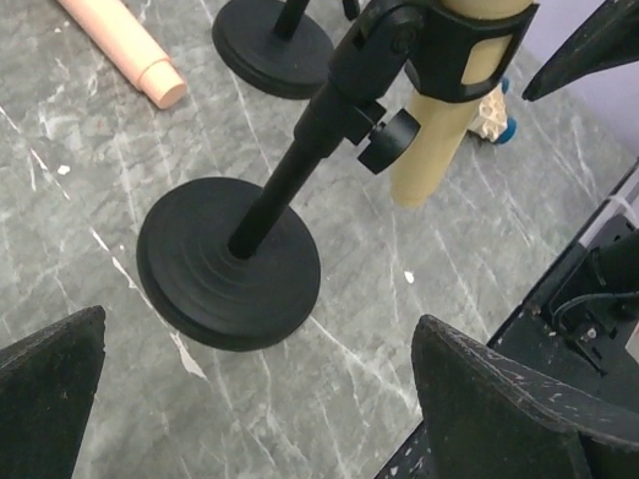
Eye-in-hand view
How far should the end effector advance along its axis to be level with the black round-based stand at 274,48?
13 in
